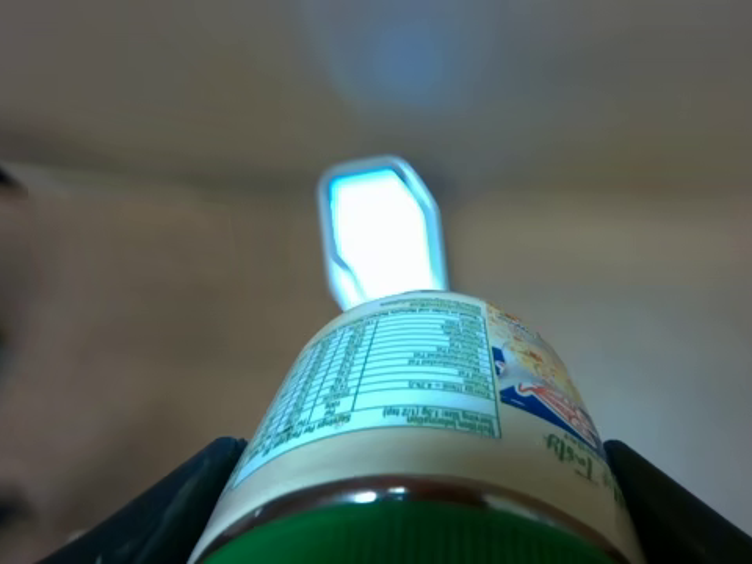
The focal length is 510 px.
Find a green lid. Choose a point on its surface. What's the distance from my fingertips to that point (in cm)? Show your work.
Where the fingertips would meet: pixel (423, 466), depth ≈ 9.5 cm
Green lid: pixel (389, 531), depth ≈ 5.9 cm
Forward = object depth − fingertip depth = 5.9 − 9.5 = -3.6 cm
Right of the fingertips ≈ -0.4 cm
Down from the fingertips ≈ -0.5 cm
Straight-line distance = √(forward² + right² + down²) = √((-3.6)² + (-0.4)² + (-0.5)²) = 3.7 cm
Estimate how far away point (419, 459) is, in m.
0.07
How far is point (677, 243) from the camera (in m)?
0.46
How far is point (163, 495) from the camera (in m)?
0.07
